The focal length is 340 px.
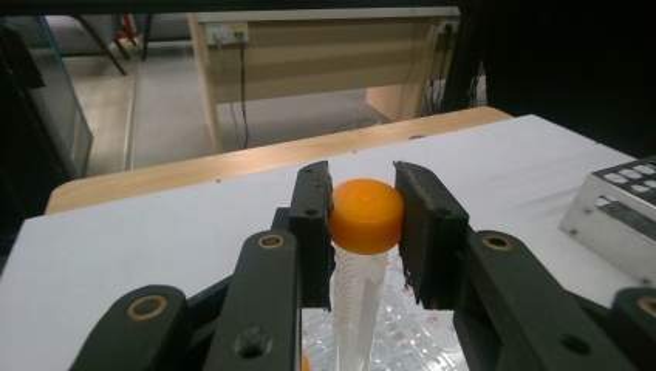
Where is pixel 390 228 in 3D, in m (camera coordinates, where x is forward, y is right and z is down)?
(0.093, 0.017, 0.012)

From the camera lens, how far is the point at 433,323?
0.883 feet

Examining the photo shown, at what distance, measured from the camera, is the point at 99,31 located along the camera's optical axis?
286.5 cm

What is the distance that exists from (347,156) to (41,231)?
1.198 feet

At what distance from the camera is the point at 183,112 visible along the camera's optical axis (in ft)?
7.50

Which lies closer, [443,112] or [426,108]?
[443,112]

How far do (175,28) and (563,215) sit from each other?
3.84 m

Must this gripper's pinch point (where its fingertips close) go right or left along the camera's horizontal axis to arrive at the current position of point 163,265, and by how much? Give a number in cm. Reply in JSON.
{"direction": "left", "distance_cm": 16.3}

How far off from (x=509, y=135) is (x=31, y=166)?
1.43 metres

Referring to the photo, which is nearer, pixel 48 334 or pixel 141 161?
pixel 48 334

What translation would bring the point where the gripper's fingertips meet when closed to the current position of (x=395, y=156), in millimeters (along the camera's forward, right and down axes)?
(382, 89, -44)

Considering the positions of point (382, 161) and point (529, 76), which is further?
point (529, 76)

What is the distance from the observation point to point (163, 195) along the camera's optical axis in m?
0.40

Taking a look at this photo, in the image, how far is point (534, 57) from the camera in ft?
4.14

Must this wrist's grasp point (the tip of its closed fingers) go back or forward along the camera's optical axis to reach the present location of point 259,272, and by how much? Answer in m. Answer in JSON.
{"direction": "back", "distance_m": 0.050}

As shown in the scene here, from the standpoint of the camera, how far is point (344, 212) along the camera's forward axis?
9.3 cm

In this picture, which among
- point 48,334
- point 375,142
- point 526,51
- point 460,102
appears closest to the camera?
point 48,334

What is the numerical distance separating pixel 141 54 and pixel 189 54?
461 millimetres

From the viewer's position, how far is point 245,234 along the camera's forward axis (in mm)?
350

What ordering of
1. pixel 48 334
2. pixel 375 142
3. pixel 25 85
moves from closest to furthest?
pixel 48 334 < pixel 375 142 < pixel 25 85

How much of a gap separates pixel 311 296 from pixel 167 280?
0.26m

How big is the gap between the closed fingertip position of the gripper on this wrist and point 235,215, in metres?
0.29

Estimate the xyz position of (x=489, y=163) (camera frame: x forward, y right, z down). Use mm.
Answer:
(491, 237, -33)

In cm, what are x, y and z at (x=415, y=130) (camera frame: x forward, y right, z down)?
(61.1, 15.9, -10.0)

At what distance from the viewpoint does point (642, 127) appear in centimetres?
98.5

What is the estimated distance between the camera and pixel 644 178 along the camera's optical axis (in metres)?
0.33

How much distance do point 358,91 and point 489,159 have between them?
229.4 cm
